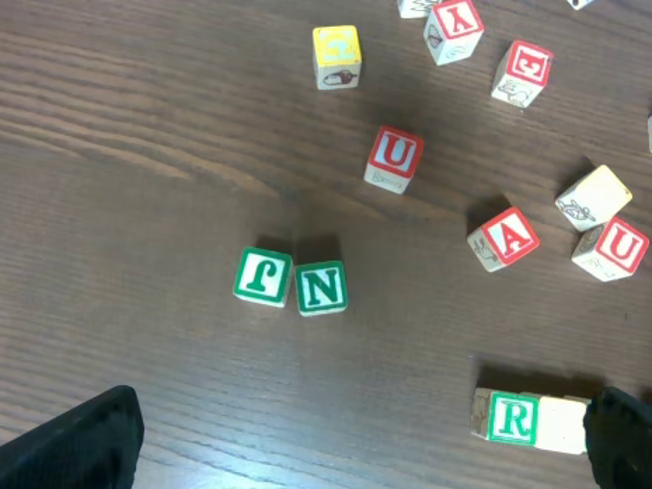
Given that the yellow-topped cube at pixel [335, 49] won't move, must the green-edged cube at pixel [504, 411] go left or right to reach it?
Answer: Left
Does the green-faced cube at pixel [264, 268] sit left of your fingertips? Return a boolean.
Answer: True
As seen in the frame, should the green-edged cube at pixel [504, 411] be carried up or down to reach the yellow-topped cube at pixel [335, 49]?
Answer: Up
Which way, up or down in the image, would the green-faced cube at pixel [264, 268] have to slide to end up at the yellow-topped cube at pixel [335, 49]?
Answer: Up
